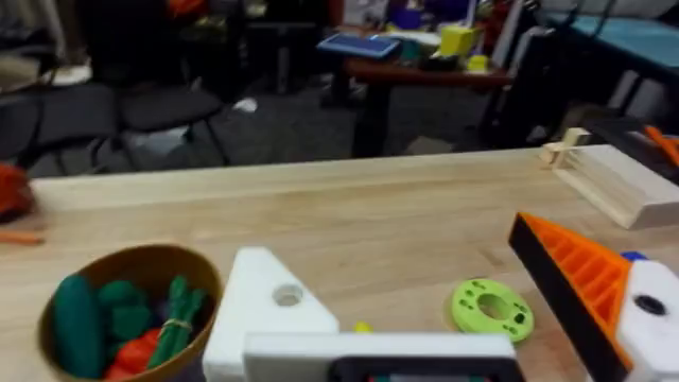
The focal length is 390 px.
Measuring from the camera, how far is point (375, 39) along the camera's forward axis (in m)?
1.690

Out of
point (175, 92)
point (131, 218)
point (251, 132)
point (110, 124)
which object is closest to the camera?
point (131, 218)

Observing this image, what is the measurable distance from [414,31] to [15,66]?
8.258ft

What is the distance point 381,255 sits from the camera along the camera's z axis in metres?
0.528

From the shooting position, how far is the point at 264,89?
3274 millimetres

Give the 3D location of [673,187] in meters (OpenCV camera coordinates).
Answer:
(0.556, -0.013, 0.637)

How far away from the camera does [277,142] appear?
253.6 cm

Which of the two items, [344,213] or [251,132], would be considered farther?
[251,132]

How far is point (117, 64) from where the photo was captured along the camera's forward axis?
6.623 ft

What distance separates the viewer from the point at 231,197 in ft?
1.996

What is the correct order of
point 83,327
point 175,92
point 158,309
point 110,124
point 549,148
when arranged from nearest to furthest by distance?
1. point 83,327
2. point 158,309
3. point 549,148
4. point 110,124
5. point 175,92

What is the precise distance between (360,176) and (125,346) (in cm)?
45.4

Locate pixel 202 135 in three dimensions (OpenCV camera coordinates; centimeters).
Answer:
(-87.7, -39.0, 252.0)

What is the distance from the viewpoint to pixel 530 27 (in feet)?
7.748

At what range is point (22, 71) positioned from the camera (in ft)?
8.186

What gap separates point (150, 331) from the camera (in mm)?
346

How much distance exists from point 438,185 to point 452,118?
2433 millimetres

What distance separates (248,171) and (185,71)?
2.452 metres

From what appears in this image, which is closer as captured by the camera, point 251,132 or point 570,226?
point 570,226

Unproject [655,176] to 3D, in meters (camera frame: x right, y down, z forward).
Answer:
(0.546, -0.032, 0.662)

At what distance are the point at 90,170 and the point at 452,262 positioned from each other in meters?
2.080

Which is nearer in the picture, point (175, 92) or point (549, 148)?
point (549, 148)

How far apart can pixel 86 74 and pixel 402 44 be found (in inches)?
88.49
